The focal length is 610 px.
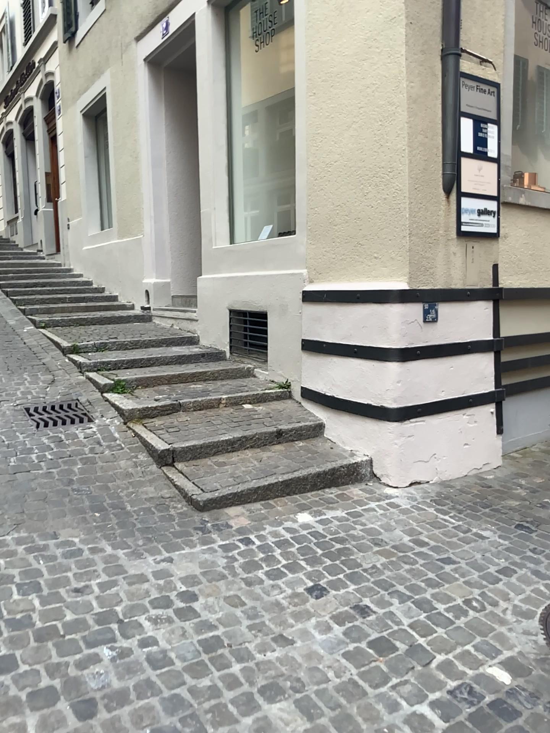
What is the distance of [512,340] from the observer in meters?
4.53

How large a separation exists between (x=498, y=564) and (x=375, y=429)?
115 centimetres

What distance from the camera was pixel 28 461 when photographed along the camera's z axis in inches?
134

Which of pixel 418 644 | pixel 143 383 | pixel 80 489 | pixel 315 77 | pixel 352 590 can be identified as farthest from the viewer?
pixel 143 383

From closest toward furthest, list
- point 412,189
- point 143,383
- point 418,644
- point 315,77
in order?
1. point 418,644
2. point 412,189
3. point 315,77
4. point 143,383

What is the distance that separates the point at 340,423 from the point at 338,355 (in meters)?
0.45

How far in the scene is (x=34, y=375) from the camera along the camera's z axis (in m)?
4.82

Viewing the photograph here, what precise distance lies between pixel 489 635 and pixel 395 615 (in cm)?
35

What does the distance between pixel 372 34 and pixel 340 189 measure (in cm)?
93

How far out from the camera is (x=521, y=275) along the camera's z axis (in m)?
4.55

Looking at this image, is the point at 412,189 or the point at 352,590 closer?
the point at 352,590

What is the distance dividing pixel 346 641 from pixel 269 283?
314 cm

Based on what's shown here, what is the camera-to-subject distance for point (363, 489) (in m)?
3.58

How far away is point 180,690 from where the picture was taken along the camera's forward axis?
1.89 meters

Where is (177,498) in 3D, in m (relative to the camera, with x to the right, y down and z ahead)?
(-0.52, 0.75, 3.26)

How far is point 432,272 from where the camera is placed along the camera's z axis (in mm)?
3762

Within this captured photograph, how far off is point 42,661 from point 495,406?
3.34 meters

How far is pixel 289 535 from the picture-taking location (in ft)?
9.76

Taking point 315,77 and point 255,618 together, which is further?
point 315,77

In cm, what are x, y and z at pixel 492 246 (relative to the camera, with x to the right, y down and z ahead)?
(149, -76, 414)

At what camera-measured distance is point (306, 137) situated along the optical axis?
4387 mm

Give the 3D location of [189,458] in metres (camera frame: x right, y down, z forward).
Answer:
(-0.51, 0.60, 3.66)
